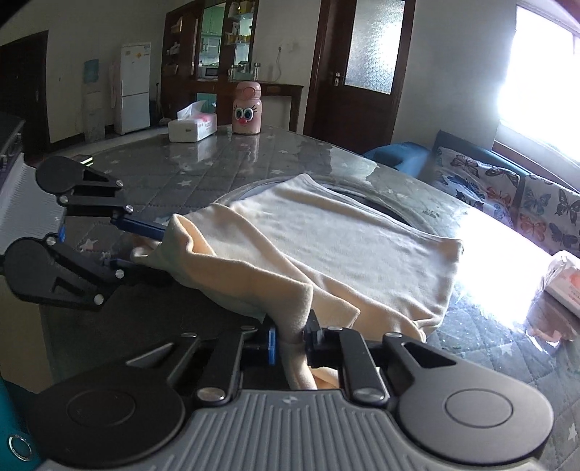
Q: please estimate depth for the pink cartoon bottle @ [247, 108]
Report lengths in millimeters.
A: 645 millimeters
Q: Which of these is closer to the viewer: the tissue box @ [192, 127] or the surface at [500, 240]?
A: The surface at [500, 240]
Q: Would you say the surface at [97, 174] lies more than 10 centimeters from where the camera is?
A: Yep
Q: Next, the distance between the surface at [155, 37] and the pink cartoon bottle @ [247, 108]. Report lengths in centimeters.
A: 426.5 centimeters
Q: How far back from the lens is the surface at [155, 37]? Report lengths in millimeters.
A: 2865 millimeters
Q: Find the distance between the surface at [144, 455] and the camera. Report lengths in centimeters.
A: 3.3 centimeters
